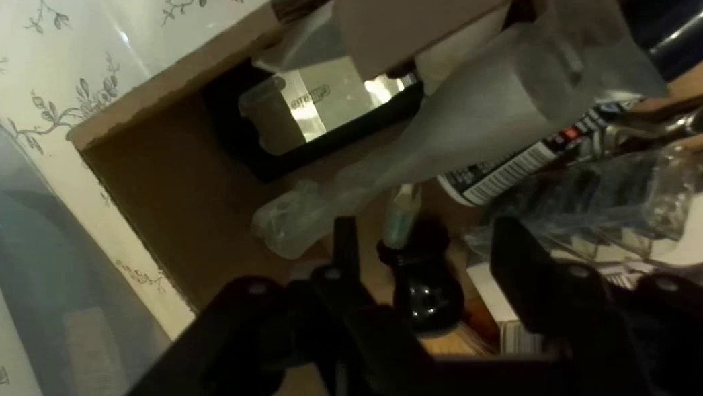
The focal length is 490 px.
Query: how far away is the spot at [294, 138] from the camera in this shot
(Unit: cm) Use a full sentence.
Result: The distance between the lens and the spot at [294, 138] is 23.9 centimeters.
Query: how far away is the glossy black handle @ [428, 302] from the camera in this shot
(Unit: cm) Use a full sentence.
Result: The distance between the lens and the glossy black handle @ [428, 302] is 23.3 centimeters.
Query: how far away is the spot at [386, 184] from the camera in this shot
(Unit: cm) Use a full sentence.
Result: The distance between the lens and the spot at [386, 184] is 18.3 centimeters.
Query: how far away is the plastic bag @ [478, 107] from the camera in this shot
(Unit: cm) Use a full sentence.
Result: The distance between the lens and the plastic bag @ [478, 107] is 15.9 centimeters.
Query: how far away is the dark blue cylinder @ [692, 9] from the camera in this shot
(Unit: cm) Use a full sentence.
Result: The distance between the lens and the dark blue cylinder @ [692, 9] is 15.6 centimeters.
